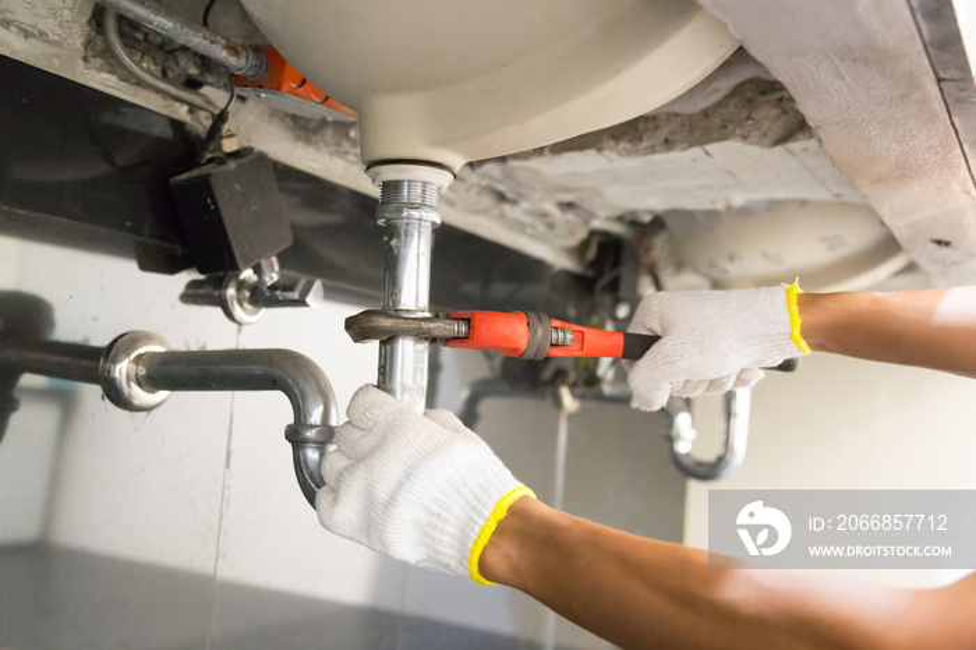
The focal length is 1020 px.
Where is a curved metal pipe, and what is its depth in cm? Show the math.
Location: (258, 378)
Opposite edges: (142, 353), (333, 430)
Size in pixels = √((333 − 142)² + (430 − 353)²) = 206 px
Real size ≈ 15.1 cm
Depth = focal length × real size / size in pixels = 1020 × 15.1 / 206 = 74.8 cm
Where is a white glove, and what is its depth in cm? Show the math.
Location: (414, 486)
Opposite edges: (333, 441), (492, 527)
Size in pixels = √((492 − 333)² + (527 − 441)²) = 181 px
Real size ≈ 11.9 cm
Depth = focal length × real size / size in pixels = 1020 × 11.9 / 181 = 67.1 cm
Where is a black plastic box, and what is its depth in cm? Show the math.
Location: (232, 212)
Opposite edges: (220, 161), (241, 269)
Size in pixels = √((241 − 220)² + (269 − 161)²) = 110 px
Real size ≈ 9.2 cm
Depth = focal length × real size / size in pixels = 1020 × 9.2 / 110 = 85.3 cm
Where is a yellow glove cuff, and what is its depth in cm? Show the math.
Location: (491, 529)
Opposite edges: (471, 579), (519, 486)
Size in pixels = √((519 − 471)² + (579 − 486)²) = 105 px
Real size ≈ 6.7 cm
Depth = focal length × real size / size in pixels = 1020 × 6.7 / 105 = 65.1 cm
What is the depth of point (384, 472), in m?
0.673
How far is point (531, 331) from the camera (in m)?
0.726
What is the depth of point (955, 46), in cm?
60.7
